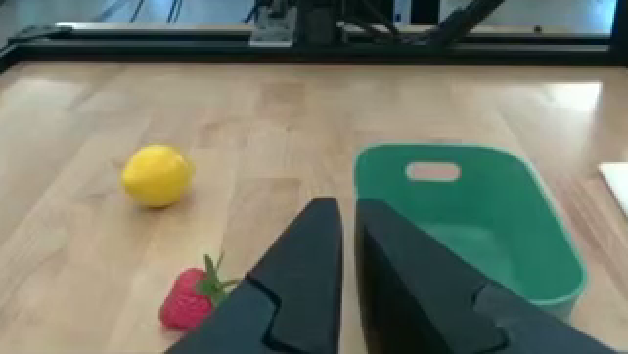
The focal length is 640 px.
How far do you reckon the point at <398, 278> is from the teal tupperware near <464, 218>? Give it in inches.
~13.1 in
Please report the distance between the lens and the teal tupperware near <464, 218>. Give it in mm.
~401 mm
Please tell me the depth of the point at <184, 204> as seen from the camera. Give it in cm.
~44.6 cm
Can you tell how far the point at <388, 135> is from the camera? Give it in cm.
~54.9 cm
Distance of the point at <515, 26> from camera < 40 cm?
nope
